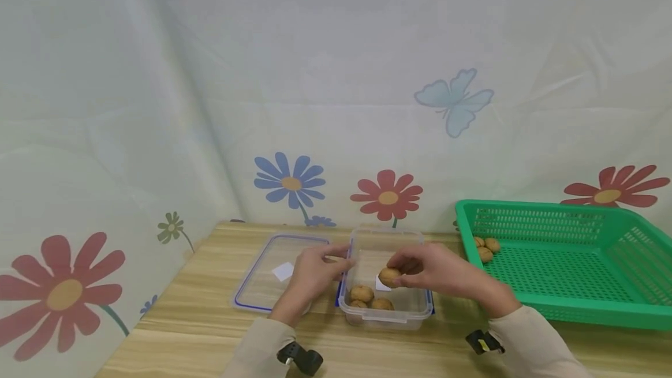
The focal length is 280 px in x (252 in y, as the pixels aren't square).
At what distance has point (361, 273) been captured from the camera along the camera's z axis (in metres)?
0.557

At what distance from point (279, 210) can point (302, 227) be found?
0.245 feet

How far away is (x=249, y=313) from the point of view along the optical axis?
1.605ft

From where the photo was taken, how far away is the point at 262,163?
1.921ft

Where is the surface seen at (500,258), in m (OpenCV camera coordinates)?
(0.340, 0.160, 0.563)

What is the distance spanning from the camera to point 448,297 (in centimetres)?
49.9

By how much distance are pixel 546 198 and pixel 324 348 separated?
1.743ft

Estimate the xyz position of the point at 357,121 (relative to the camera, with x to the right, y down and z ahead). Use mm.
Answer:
(38, -130, 493)

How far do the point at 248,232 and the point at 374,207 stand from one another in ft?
0.993

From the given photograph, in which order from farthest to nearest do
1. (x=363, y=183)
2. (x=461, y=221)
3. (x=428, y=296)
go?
(x=363, y=183), (x=461, y=221), (x=428, y=296)

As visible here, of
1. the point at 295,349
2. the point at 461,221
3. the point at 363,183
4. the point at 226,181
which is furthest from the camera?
the point at 226,181

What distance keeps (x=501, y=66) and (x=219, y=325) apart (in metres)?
0.634

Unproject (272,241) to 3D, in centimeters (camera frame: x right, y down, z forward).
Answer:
(-14.0, 13.0, 63.6)

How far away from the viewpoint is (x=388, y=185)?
577 millimetres

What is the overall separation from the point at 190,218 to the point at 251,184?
0.148m

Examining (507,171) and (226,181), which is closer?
(507,171)

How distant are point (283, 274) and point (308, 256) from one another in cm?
13.6

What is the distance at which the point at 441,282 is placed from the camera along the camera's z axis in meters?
0.365

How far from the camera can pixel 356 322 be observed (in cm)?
46.2

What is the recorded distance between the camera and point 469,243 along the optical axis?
18.69 inches

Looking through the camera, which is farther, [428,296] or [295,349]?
[428,296]

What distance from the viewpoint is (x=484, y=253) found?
54.1cm

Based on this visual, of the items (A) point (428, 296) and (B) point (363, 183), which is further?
(B) point (363, 183)
